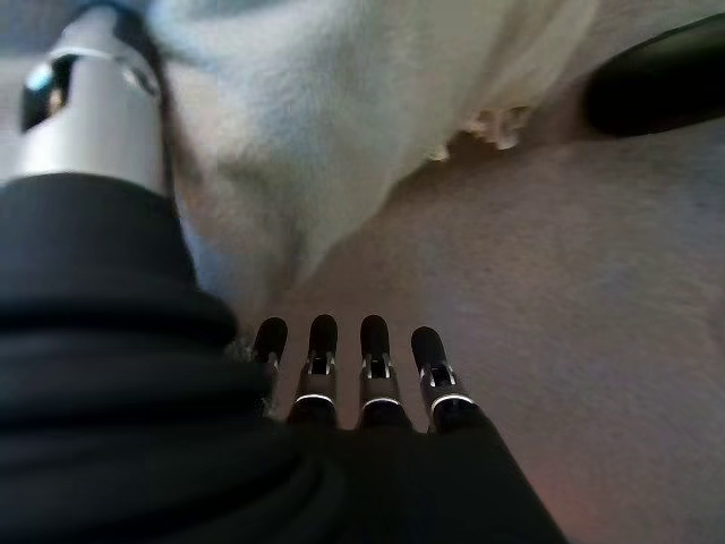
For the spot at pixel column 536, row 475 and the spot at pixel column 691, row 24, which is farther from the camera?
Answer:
Of the two, the spot at pixel column 536, row 475 and the spot at pixel column 691, row 24, the farther is the spot at pixel column 536, row 475.
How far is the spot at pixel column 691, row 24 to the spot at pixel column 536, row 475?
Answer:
The real-world distance between the spot at pixel column 691, row 24 and the spot at pixel column 536, row 475 is approximately 503 mm.
